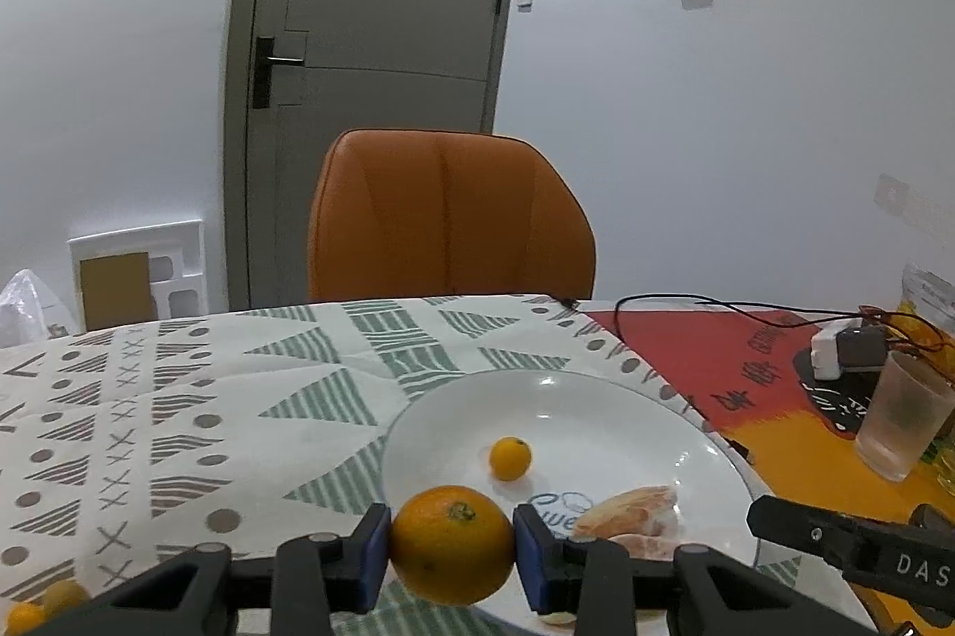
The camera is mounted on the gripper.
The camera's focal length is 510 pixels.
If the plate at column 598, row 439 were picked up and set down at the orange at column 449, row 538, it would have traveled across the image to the left.
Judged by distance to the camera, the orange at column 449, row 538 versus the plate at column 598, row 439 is closer.
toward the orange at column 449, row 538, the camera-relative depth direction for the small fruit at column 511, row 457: closer
